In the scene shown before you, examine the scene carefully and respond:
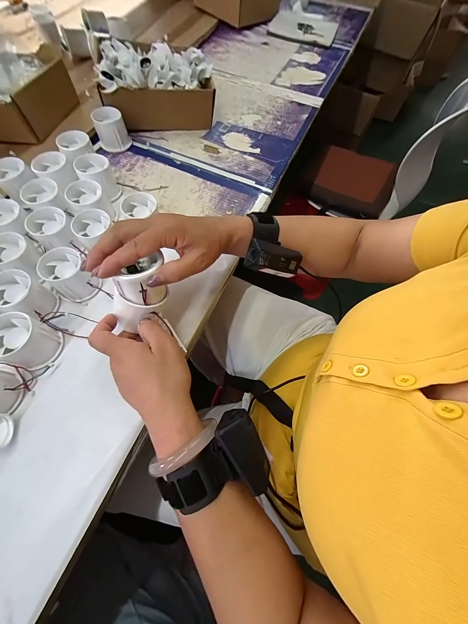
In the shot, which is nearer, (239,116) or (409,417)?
(409,417)

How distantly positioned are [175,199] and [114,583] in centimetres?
66.0

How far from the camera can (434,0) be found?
46.01 inches

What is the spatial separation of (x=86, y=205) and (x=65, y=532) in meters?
0.378

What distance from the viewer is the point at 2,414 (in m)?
0.246

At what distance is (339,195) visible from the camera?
2.518 feet

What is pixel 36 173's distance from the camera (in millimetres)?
352

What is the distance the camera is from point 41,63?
452mm

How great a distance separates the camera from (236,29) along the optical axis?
0.710 m

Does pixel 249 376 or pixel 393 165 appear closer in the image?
pixel 249 376

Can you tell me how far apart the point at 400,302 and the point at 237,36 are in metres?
0.970

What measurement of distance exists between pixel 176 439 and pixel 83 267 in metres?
0.182

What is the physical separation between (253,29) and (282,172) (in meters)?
0.657

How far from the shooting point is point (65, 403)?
27.6 cm

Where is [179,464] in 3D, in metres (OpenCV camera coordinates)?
(-0.045, 0.126, 0.193)

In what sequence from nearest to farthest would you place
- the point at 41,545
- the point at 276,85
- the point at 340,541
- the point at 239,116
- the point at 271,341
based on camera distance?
the point at 340,541
the point at 41,545
the point at 271,341
the point at 239,116
the point at 276,85

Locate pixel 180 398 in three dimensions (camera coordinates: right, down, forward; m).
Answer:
(-0.049, 0.079, 0.214)

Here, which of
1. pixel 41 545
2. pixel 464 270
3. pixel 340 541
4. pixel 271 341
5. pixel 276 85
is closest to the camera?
pixel 340 541

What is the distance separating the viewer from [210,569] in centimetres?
18.5

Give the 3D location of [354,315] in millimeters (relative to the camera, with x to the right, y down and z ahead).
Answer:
(125, 3, 245)

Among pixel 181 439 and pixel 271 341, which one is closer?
pixel 181 439

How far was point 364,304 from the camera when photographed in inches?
9.72
